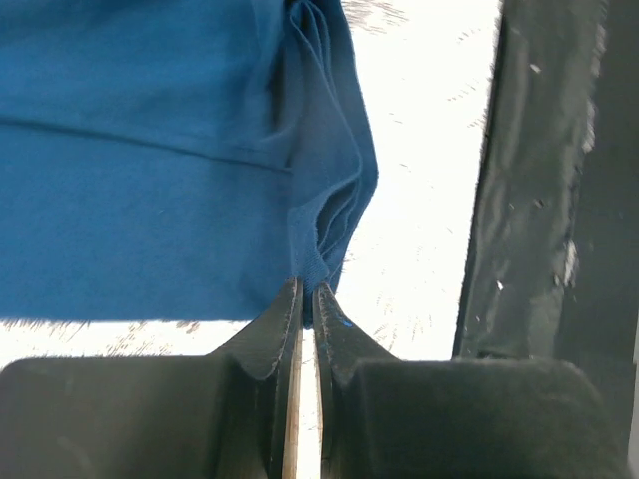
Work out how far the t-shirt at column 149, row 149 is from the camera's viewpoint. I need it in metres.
0.209m.
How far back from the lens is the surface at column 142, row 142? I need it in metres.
0.208m.
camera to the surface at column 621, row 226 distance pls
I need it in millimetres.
262mm.
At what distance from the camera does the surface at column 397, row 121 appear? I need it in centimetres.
24.0cm.
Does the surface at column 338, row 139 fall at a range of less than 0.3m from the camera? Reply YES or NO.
YES.
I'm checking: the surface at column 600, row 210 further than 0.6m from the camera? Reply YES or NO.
NO.
